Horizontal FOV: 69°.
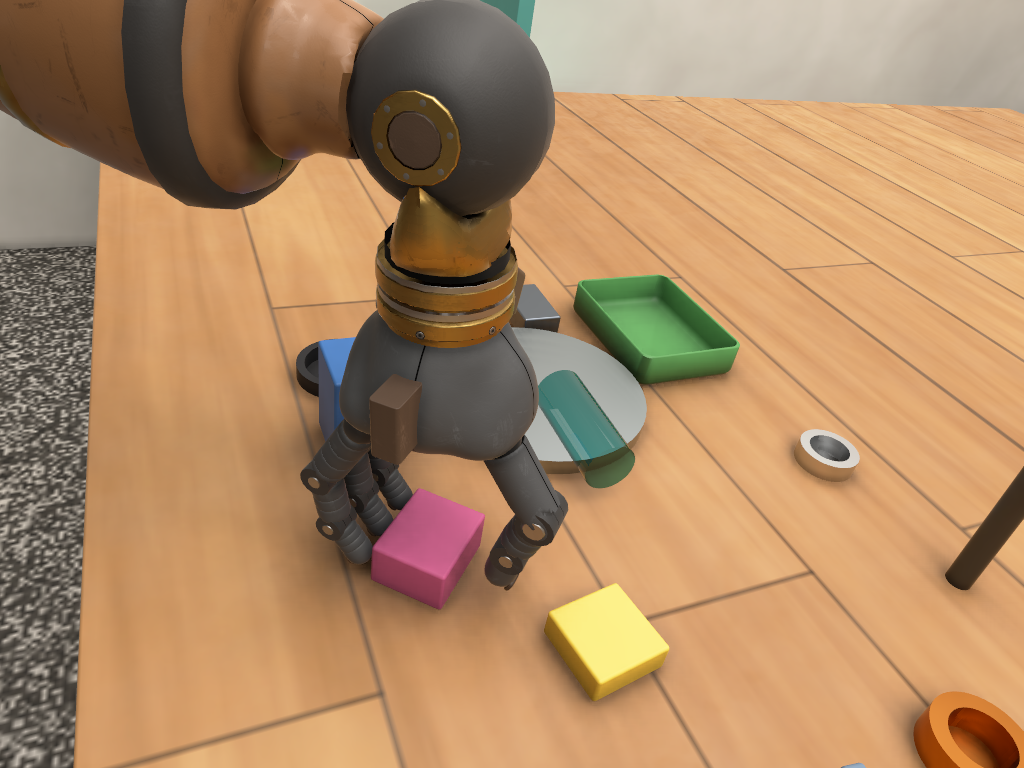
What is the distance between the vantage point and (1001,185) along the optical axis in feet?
4.13

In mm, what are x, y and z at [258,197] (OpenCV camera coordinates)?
(-107, -79, 316)

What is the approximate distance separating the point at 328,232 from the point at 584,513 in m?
0.43

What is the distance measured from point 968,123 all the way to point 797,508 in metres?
1.49

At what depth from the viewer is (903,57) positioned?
2.89 m

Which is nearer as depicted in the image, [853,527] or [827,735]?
[827,735]

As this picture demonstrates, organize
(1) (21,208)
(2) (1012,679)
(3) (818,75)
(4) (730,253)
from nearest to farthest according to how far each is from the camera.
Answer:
(2) (1012,679), (4) (730,253), (1) (21,208), (3) (818,75)

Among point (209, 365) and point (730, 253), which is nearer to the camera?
point (209, 365)

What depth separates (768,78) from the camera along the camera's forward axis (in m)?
2.71

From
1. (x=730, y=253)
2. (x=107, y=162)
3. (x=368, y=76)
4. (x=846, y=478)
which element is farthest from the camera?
(x=730, y=253)

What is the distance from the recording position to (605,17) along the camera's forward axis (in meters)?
2.34

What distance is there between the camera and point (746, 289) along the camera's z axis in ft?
2.61

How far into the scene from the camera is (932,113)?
5.387ft

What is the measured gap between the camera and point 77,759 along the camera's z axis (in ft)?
1.07

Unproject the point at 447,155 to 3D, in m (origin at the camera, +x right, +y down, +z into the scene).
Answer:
(-0.021, -0.076, 0.249)

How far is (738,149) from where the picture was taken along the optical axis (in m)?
1.21

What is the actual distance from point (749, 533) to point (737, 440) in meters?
0.10

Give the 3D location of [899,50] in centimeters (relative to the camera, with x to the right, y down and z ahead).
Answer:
(148.0, -127.4, 285.9)

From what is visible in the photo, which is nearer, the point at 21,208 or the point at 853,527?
the point at 853,527

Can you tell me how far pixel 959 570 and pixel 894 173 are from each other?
0.94 metres

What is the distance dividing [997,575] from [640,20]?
2.29m

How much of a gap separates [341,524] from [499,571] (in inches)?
3.46

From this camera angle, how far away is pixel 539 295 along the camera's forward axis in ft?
2.23
